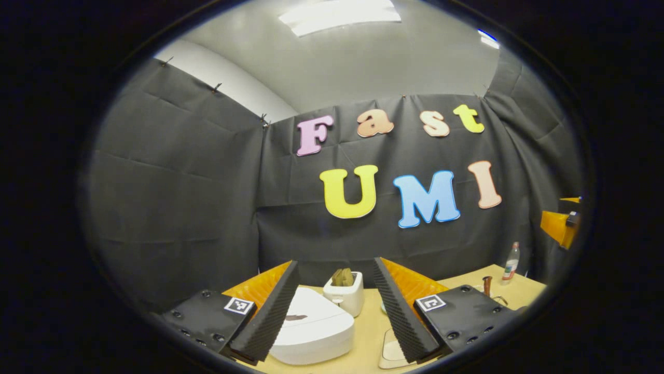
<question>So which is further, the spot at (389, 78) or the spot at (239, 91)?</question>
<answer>The spot at (389, 78).</answer>
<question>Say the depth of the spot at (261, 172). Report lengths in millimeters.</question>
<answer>1267 mm.</answer>
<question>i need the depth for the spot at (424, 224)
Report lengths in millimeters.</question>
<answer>780 mm.</answer>
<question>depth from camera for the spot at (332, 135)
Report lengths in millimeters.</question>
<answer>1164 mm.</answer>
